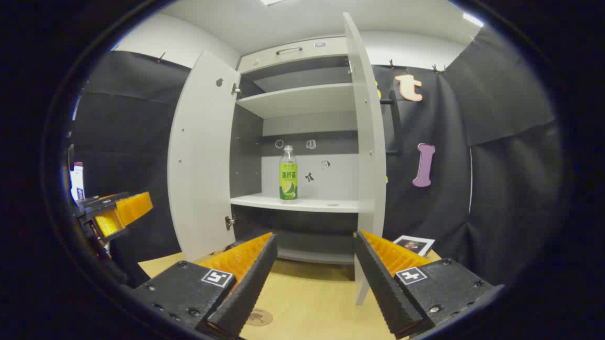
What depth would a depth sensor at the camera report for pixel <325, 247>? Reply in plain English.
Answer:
Approximately 25.0 inches.
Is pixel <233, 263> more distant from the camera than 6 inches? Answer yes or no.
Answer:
no
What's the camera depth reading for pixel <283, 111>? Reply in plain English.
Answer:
It's about 28.9 inches away.
